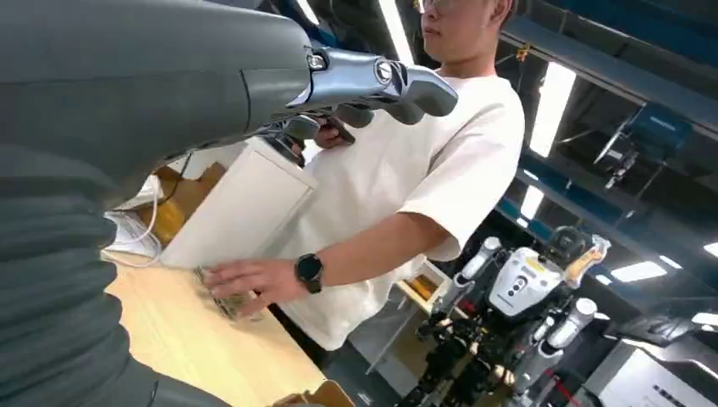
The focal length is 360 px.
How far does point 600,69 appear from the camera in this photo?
2147 millimetres

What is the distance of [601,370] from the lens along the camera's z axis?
15.934ft

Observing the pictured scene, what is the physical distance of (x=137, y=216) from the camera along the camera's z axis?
60.0 cm

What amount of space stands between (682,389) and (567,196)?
10.146ft

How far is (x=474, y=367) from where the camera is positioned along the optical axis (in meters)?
1.918

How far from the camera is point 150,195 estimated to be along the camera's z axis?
0.577 m

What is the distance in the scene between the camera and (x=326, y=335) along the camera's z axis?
69.4 centimetres

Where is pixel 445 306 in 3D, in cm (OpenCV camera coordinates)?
(48.1, 59.2, 212.5)

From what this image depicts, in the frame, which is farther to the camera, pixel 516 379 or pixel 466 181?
pixel 516 379

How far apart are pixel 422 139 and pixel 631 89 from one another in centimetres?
205.1

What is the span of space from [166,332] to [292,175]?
0.312m

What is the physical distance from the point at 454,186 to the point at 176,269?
0.464m

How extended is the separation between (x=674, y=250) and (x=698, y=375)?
2.356 metres

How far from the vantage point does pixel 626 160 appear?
1.887 meters

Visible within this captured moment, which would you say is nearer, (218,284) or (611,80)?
(218,284)

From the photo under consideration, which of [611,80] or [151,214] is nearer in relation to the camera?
[151,214]

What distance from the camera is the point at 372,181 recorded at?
69.0 centimetres

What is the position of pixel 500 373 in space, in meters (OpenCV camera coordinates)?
(0.718, 0.880, 1.888)

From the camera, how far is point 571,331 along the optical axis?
1.711m

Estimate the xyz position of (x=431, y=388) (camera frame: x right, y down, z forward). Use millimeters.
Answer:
(376, 1019, 2008)

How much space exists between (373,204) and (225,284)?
292 mm
